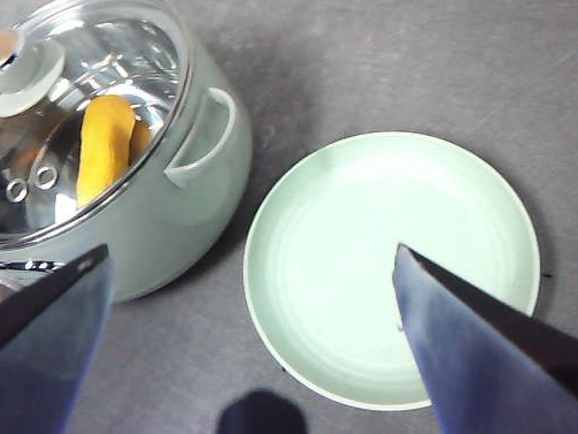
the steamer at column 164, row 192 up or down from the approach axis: down
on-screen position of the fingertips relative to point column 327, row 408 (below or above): above
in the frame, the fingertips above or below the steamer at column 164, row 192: below
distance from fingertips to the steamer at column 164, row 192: 23 cm
